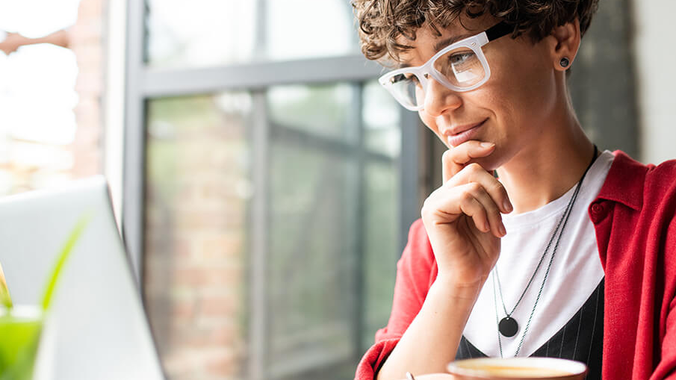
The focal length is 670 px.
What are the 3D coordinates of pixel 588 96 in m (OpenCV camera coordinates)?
(0.78, -0.29, 2.09)

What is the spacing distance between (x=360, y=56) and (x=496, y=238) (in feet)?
4.80

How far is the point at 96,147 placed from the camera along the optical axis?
2792 millimetres

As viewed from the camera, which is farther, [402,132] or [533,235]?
[402,132]

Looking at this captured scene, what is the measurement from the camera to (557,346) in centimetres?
105

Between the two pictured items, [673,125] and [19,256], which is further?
[673,125]

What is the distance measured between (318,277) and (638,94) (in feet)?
4.11

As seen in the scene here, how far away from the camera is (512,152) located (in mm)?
1114

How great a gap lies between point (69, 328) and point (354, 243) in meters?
1.90

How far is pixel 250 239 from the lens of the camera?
8.59ft

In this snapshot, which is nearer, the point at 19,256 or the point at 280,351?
the point at 19,256

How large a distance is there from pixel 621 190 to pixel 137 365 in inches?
31.7

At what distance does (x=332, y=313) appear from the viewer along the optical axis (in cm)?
247

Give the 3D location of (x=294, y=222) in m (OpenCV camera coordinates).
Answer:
(-0.17, 0.13, 2.55)

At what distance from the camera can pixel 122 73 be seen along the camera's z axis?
281 centimetres

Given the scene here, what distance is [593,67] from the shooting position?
210 centimetres

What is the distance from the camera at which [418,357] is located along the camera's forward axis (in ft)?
3.21

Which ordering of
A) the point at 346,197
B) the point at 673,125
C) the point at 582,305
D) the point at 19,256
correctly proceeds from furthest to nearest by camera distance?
the point at 346,197 → the point at 673,125 → the point at 582,305 → the point at 19,256

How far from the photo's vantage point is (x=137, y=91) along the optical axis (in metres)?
2.76

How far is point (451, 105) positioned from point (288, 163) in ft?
5.02

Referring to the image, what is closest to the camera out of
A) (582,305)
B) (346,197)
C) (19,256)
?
(19,256)

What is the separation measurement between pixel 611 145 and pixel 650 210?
1.13 m

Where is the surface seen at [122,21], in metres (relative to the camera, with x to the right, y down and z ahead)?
(-0.91, -0.71, 2.82)
